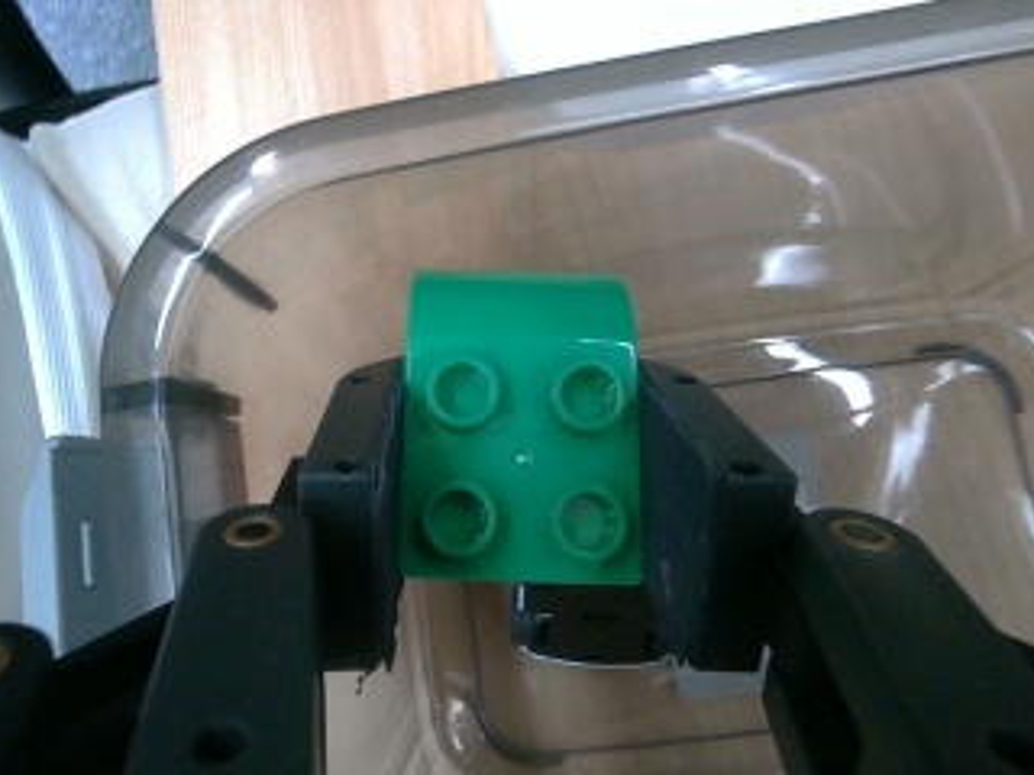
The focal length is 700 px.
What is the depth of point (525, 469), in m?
0.102
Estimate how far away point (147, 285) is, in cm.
9.7
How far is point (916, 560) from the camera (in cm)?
6.6
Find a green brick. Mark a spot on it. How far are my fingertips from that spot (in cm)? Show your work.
Where the fingertips would meet: pixel (500, 427), depth ≈ 11.2 cm
Green brick: pixel (518, 411), depth ≈ 10.2 cm
Forward = object depth − fingertip depth = 10.2 − 11.2 = -1.0 cm
Right of the fingertips ≈ 0.2 cm
Down from the fingertips ≈ -0.3 cm
Distance = √(forward² + right² + down²) = √((-1.0)² + 0.2² + (-0.3)²) = 1.1 cm
